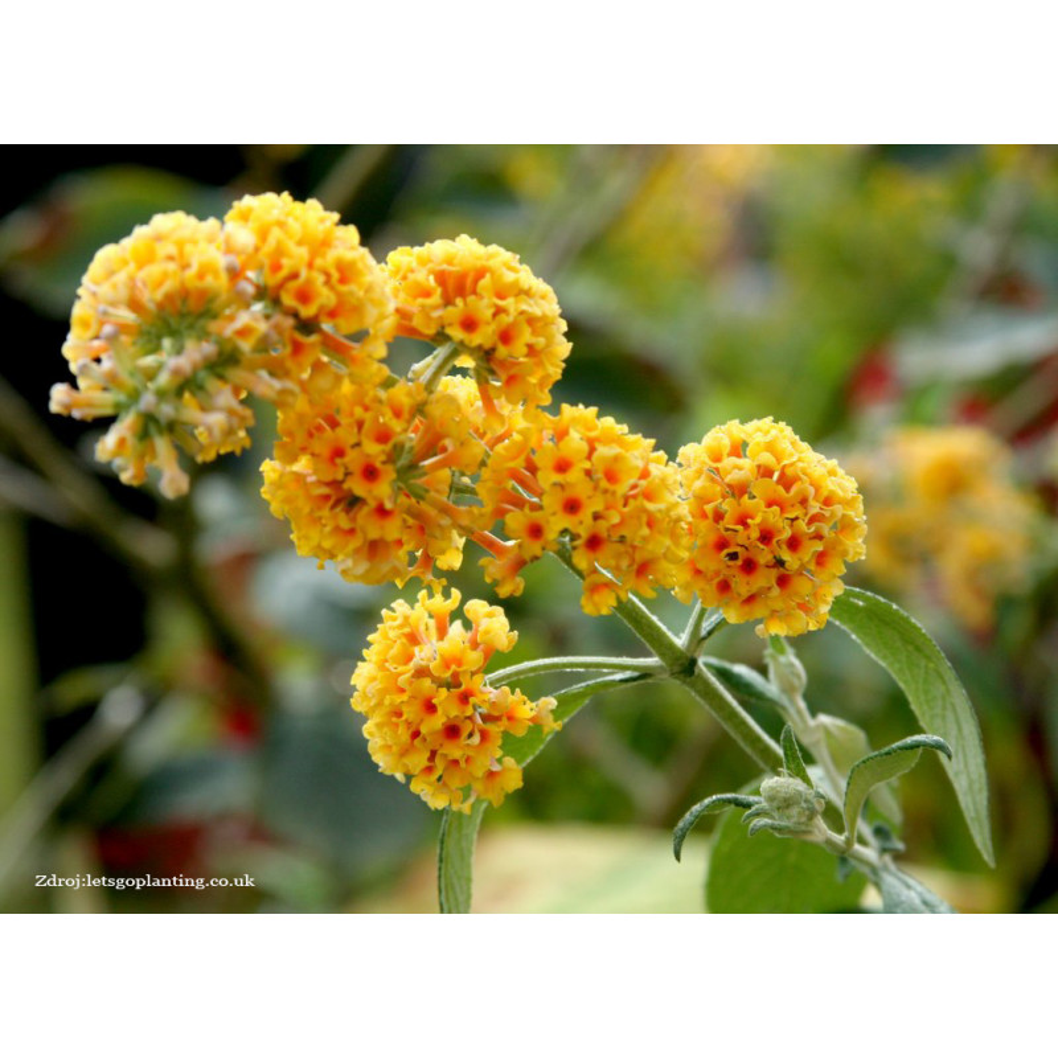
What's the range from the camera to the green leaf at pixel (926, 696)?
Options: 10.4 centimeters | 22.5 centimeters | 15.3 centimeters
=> 22.5 centimeters
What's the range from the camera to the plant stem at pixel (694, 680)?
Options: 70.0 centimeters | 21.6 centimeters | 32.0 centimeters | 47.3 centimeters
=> 21.6 centimeters
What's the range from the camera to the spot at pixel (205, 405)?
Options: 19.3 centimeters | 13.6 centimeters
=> 19.3 centimeters
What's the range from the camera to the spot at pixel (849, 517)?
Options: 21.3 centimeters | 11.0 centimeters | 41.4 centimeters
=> 21.3 centimeters
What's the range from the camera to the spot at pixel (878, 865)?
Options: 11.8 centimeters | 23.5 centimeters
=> 23.5 centimeters
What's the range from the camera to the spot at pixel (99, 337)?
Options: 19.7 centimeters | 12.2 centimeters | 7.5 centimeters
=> 19.7 centimeters
